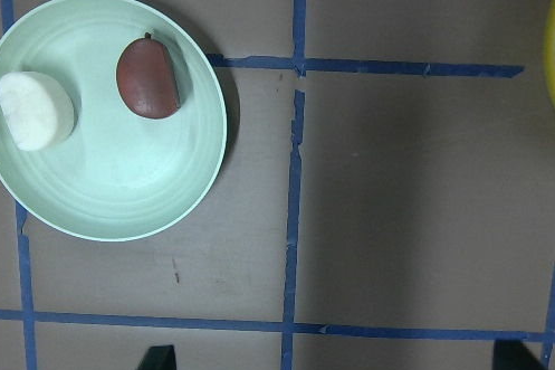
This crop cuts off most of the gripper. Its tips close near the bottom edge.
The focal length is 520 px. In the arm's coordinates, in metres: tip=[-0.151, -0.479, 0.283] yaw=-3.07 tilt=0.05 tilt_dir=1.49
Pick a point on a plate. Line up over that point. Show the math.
Plate: pixel (127, 174)
Where the gripper would land: (310, 182)
Offset right in the image ≈ -0.158 m
Offset up in the image ≈ 0.009 m
Image right, in the arm's axes = (cos(yaw), sin(yaw)) = (cos(-3.07), sin(-3.07)) = (-0.997, -0.072)
Image up, in the arm's axes = (-sin(yaw), cos(yaw)) = (0.072, -0.997)
Move = offset right · image right + offset up · image up = -0.158 · (-0.997, -0.072) + 0.009 · (0.072, -0.997) = (0.158, 0.002) m
New position = tip + move = (-0.151, -0.479) + (0.158, 0.002) = (0.007, -0.477) m
Distance to move = √(0.158² + 0.002²) = 0.158 m
Lined up already (within 0.02 m)? 0.158 ≥ 0.02, so no
